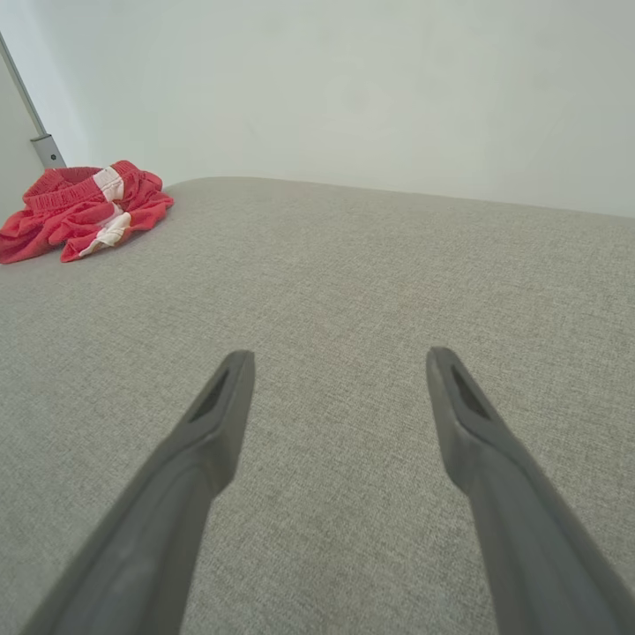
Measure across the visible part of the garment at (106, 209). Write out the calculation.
Physical span ≈ 16.9 cm
Opposite edges: (6, 221), (173, 202)
Span in pixels = √((173 - 6)² + (221 - 202)²) = 168 px
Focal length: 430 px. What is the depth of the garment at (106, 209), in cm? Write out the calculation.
Depth = focal length × physical span / span in pixels = 430 × 16.9 / 168 = 43.3 cm
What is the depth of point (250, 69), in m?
0.66
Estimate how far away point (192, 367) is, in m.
0.24
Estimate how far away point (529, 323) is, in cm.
22.8
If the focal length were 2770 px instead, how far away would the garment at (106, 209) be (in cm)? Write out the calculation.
Depth = focal length × physical span / span in pixels = 2770 × 16.9 / 168 = 278.6 cm
